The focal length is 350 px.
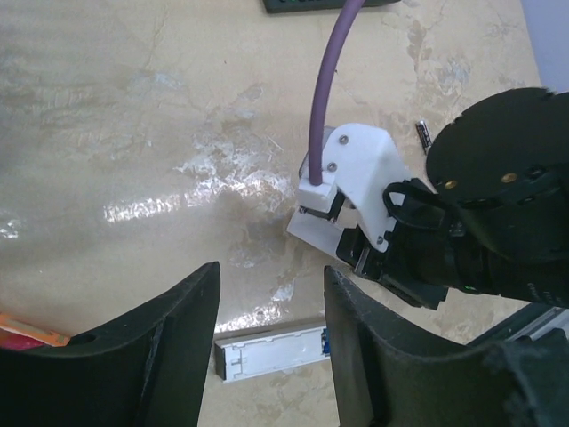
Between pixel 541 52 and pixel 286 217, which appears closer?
pixel 286 217

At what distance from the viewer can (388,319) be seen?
0.088 metres

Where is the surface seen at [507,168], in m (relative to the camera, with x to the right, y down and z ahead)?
(0.079, -0.017, 0.124)

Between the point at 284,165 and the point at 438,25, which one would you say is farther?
the point at 438,25

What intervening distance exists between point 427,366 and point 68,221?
0.272 metres

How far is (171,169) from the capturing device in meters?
0.286

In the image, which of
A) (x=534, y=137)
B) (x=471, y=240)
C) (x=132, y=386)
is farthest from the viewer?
(x=471, y=240)

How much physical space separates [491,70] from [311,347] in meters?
0.488

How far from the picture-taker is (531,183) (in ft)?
0.395

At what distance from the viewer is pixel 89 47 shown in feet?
0.876

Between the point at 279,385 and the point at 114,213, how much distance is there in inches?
7.95

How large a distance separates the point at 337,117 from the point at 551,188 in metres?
0.268

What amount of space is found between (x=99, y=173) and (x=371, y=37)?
0.335 m

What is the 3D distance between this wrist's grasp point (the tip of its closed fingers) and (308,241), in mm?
170

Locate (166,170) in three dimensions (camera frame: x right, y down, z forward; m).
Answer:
(-0.101, -0.038, 0.284)

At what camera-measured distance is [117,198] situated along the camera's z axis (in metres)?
0.265

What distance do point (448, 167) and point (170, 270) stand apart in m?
0.219

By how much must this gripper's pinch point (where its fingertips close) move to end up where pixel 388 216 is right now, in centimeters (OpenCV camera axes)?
(7.2, -2.4, 7.9)

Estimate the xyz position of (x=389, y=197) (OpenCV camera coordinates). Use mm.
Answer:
(64, -12, 222)

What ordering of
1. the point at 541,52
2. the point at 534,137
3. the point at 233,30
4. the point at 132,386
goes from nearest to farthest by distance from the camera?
the point at 132,386 → the point at 534,137 → the point at 233,30 → the point at 541,52

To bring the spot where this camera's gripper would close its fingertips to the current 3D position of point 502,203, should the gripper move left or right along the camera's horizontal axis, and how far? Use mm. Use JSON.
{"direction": "right", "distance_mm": 88}

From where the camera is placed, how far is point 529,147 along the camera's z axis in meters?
0.122

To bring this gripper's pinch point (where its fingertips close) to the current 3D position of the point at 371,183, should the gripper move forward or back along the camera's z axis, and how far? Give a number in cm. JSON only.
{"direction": "forward", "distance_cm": 5.2}

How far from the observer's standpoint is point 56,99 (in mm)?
253

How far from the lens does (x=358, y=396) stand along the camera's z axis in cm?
7.8

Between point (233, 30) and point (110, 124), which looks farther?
point (233, 30)

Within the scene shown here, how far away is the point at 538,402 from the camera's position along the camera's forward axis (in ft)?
0.099
